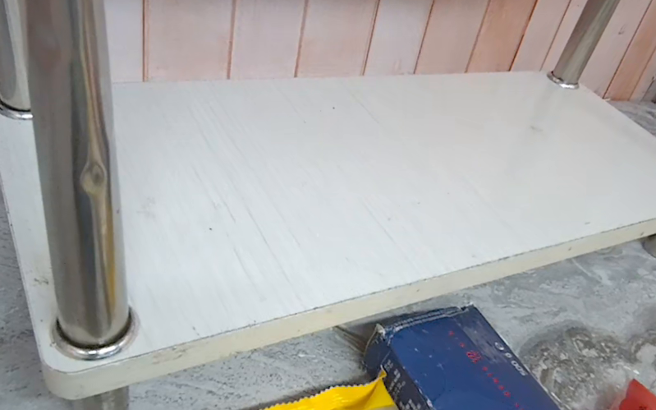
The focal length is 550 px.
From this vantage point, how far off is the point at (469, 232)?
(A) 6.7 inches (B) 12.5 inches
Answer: (B) 12.5 inches
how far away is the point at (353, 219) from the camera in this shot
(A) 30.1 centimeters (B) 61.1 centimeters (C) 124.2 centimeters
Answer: (A) 30.1 centimeters
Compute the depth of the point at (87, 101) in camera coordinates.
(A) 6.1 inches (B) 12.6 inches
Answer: (A) 6.1 inches
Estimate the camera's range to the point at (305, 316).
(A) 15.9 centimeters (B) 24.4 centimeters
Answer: (B) 24.4 centimeters
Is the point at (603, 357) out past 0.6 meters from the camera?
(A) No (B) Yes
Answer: (A) No
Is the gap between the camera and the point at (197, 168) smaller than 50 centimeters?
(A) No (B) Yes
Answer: (B) Yes
